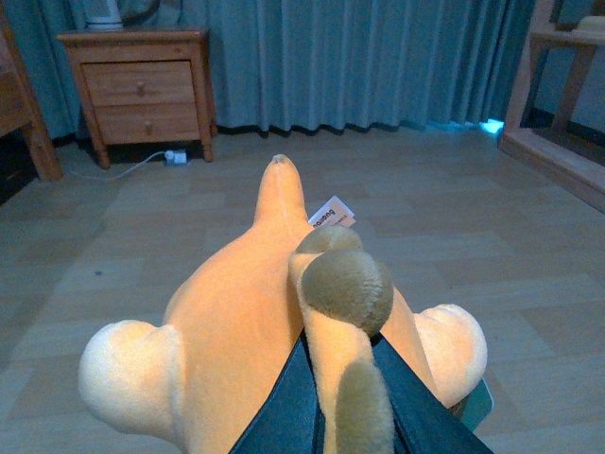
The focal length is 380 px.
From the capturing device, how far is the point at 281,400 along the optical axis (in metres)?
0.065

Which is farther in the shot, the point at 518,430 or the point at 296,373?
the point at 518,430

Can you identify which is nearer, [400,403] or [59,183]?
[400,403]

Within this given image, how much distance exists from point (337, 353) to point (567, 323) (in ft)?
3.135

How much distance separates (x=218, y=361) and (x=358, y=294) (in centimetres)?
7.4

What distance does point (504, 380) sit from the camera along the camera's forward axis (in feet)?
2.300

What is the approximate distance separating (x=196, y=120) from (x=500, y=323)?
1252mm

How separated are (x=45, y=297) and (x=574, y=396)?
113.2cm

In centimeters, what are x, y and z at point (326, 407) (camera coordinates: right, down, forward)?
(0.4, 3.2, 6.7)

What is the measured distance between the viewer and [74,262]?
3.279 feet

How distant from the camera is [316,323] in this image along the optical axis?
0.252ft

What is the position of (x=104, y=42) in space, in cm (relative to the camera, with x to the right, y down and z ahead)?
(-69.8, -66.2, 130.8)

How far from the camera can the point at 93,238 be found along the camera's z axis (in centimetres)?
109.4

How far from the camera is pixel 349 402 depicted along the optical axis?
6.5cm

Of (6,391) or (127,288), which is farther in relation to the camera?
(127,288)

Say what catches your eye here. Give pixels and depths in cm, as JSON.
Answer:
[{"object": "plush toy", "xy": [236, 322], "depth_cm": 13.0}]

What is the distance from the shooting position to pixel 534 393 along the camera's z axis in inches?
26.73

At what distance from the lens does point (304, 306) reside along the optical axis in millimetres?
81
